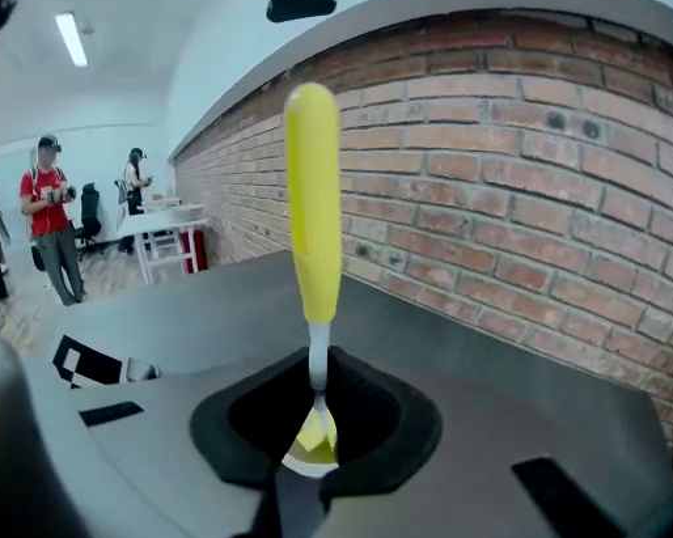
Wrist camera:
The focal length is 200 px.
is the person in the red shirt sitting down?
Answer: no, they're standing up.
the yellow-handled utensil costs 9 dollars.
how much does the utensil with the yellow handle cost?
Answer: 9 dollars
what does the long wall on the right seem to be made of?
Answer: it looks like it's made of bricks.
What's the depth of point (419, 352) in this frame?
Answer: Its depth is about 0.341 m.
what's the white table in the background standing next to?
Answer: it's next to the brick wall.
